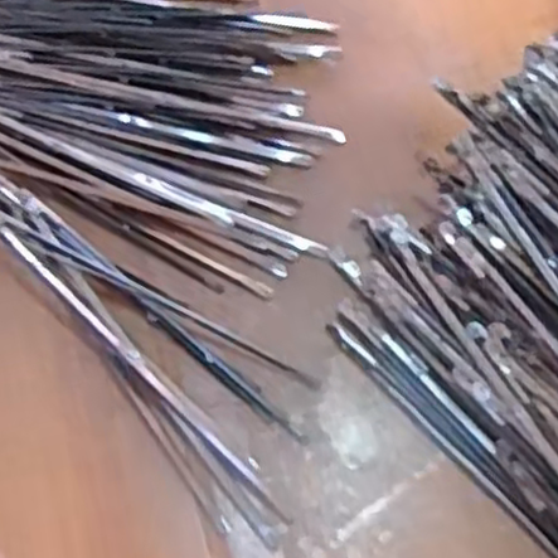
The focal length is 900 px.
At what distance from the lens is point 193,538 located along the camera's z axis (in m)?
0.360

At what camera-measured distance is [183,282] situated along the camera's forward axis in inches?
16.29

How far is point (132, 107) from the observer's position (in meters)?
0.446

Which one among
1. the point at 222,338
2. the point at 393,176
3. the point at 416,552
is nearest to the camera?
the point at 416,552

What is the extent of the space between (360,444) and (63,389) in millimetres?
128

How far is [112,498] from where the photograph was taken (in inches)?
14.52

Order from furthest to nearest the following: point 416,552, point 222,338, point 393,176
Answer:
point 393,176, point 222,338, point 416,552

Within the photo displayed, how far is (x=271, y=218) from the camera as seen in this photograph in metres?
0.427

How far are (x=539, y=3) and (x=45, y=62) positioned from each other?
0.893 feet

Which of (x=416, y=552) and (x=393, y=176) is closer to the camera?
(x=416, y=552)

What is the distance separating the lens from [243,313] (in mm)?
406

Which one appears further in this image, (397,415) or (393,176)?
(393,176)

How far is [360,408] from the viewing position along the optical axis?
0.386 meters

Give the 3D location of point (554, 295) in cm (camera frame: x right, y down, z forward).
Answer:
(11.4, 0.6, 37.8)

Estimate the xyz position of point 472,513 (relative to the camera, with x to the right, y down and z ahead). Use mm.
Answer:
(75, 90, 365)

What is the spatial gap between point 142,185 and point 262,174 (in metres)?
0.059

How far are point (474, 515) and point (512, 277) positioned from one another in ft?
0.316

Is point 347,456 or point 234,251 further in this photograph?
point 234,251

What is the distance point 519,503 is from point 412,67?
0.229 meters

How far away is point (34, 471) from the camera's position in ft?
1.224

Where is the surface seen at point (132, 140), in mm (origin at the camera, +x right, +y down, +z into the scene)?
(-72, -69, 437)

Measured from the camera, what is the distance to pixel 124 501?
14.49 inches

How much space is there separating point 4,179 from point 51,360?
9.4 cm
